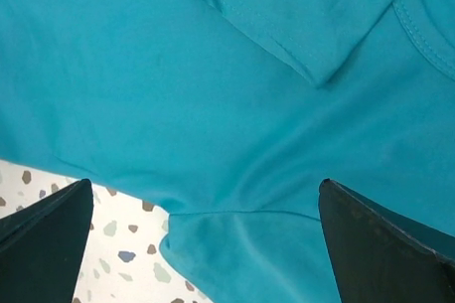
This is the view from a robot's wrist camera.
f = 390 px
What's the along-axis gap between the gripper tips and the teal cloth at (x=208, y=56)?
Roughly 14.0 cm
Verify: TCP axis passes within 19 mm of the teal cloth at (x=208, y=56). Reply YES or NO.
NO
